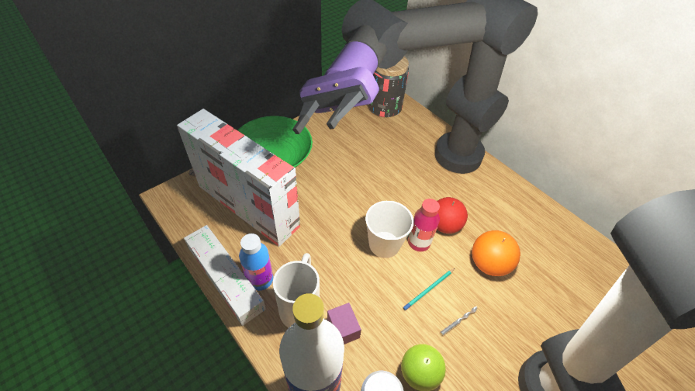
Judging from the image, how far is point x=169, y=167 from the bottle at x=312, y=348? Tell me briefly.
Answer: I get 95.4 centimetres.
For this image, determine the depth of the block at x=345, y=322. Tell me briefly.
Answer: 66.8 centimetres.
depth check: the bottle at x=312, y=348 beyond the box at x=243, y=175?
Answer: no
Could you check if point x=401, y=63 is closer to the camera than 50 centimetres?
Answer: no
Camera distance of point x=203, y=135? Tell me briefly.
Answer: Looks like 72.9 centimetres.
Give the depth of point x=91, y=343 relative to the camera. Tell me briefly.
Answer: Estimated at 132.0 centimetres.
